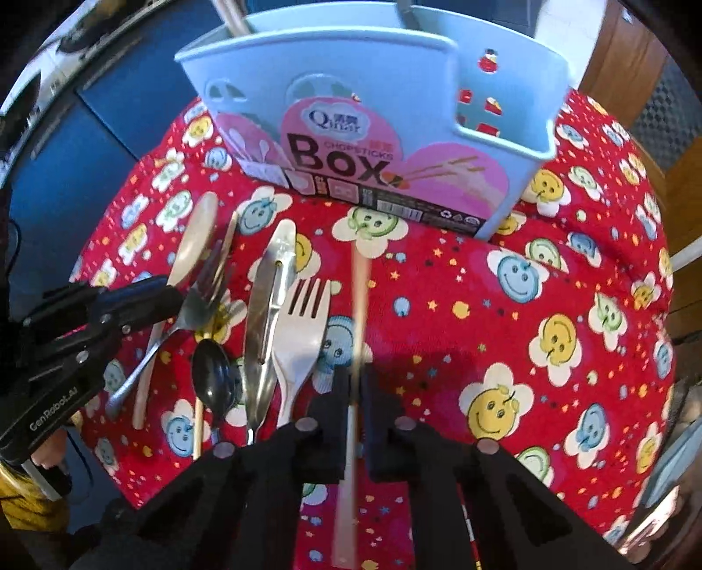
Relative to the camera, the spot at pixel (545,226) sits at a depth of 15 centimetres.
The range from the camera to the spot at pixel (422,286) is 13 centimetres.
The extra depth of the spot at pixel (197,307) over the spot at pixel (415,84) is 7 centimetres.
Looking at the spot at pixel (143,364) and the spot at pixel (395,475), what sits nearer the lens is the spot at pixel (395,475).
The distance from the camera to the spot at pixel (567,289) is 12 centimetres.
